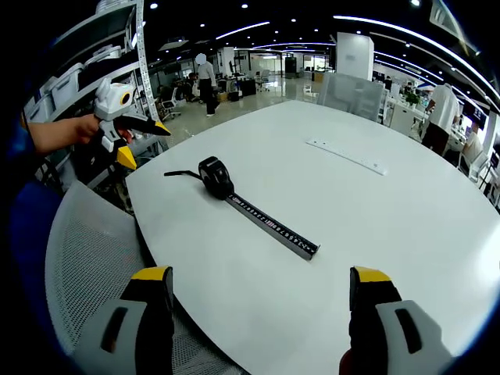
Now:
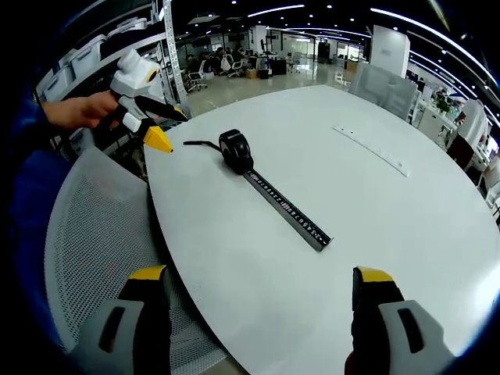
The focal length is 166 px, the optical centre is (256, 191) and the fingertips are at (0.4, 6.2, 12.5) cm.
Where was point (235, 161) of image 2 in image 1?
[216, 187]
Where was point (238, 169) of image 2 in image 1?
[220, 194]
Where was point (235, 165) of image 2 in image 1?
[216, 191]
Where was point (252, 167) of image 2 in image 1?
[233, 191]
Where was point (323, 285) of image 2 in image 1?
[318, 291]
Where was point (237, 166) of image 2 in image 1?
[218, 192]
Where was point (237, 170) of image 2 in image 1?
[219, 196]
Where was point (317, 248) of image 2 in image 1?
[306, 257]
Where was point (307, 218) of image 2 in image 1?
[292, 231]
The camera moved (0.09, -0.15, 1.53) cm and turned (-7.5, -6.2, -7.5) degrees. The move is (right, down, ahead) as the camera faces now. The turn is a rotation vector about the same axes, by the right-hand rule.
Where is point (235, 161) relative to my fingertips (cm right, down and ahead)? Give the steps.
Same point in image 1: (216, 187)
Lens distortion: small
Without the rotation = (216, 187) rotated by (7.5, 6.2, 7.5) degrees = (236, 161)
Shift in x = 236 − 235 = 1 px, too small to triangulate
Depth ≈ 34.5 cm
Right of the camera ≈ -4.3 cm
Down from the camera ≈ -6.4 cm
Offset = (right, down, depth) − fingertips = (-4.3, -6.4, 34.5) − (0.4, 6.2, 12.5) = (-4.7, -12.6, 22.0) cm
Would the fingertips close on that exact spot? no
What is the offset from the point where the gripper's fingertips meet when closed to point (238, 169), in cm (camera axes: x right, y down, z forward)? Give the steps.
Same point in image 1: (220, 194)
Lens distortion: small
Without the rotation = (220, 194) rotated by (7.5, 6.2, 7.5) degrees = (240, 169)
Shift in x = 240 − 238 = 2 px, too small to triangulate
Depth ≈ 35.6 cm
Right of the camera = (x − centre x) × depth ÷ focal length = (238 − 256) × 35.6 ÷ 166 = -3.9 cm
Down from the camera = (y − centre y) × depth ÷ focal length = (169 − 191) × 35.6 ÷ 166 = -4.7 cm
Offset = (right, down, depth) − fingertips = (-3.9, -4.7, 35.6) − (0.4, 6.2, 12.5) = (-4.3, -10.9, 23.1) cm
Would the fingertips close on that exact spot? no
